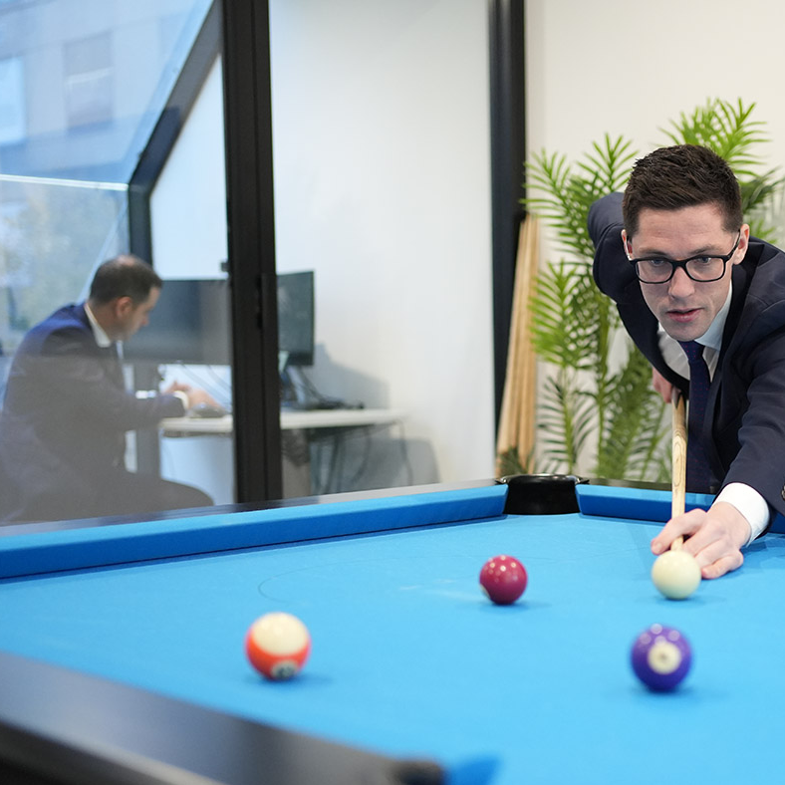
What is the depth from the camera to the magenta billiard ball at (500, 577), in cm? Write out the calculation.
Edge pixels: (503, 554), (503, 605)
Physical size parallel to the image plane ~ 6.4 cm
Apparent size = 605 - 554 = 51 px
Focal length ~ 1150 px
Depth = focal length * physical size / apparent size = 1150 * 6.4 / 51 = 144.3 cm
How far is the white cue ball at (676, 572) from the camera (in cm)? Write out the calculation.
Edge pixels: (676, 549), (676, 600)
Physical size parallel to the image plane ~ 6.7 cm
Apparent size = 600 - 549 = 51 px
Depth = focal length * physical size / apparent size = 1150 * 6.7 / 51 = 151.1 cm
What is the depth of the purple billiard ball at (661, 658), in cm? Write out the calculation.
Edge pixels: (659, 624), (659, 692)
Physical size parallel to the image plane ~ 6.1 cm
Apparent size = 692 - 624 = 68 px
Depth = focal length * physical size / apparent size = 1150 * 6.1 / 68 = 103.2 cm
